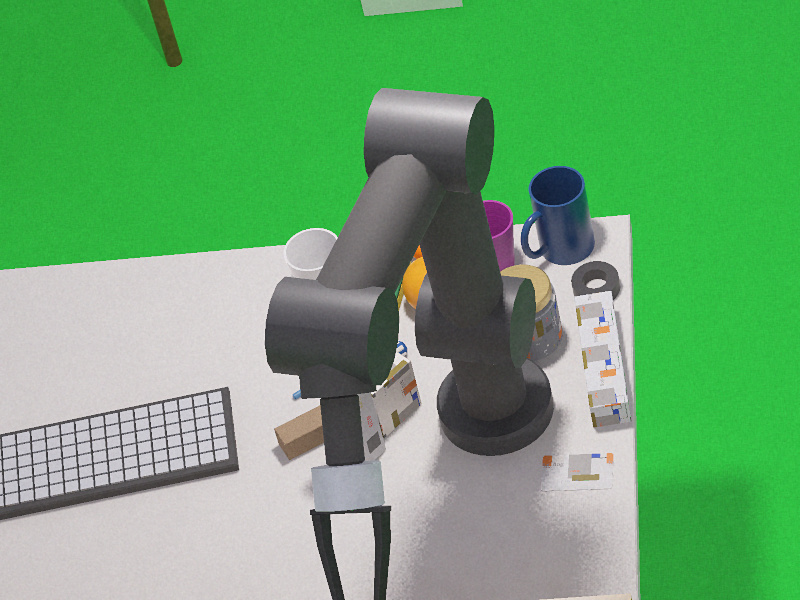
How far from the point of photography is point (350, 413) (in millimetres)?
3303

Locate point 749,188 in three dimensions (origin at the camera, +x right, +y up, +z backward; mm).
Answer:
(554, 177, -4826)

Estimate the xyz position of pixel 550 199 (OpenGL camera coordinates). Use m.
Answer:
(0.192, 0.128, -3.895)

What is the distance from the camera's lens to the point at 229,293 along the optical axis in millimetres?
3957

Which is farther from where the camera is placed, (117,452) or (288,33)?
(288,33)

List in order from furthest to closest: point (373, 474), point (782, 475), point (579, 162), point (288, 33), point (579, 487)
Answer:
point (288, 33)
point (579, 162)
point (782, 475)
point (579, 487)
point (373, 474)

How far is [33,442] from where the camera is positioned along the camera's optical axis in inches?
150.42

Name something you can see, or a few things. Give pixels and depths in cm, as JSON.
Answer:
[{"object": "box", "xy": [396, 395], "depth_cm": 372.8}]

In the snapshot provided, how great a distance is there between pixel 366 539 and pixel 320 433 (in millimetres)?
166

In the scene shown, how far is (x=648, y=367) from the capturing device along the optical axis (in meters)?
4.62

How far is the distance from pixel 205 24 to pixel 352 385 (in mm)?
2109

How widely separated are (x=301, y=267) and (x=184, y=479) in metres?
0.34

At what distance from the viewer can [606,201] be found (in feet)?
15.94

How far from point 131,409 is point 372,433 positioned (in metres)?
0.33

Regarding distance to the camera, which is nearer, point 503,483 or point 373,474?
point 373,474

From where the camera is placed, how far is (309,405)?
380.8 cm

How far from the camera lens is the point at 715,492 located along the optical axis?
444.1cm

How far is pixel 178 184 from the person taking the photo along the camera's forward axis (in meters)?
5.04
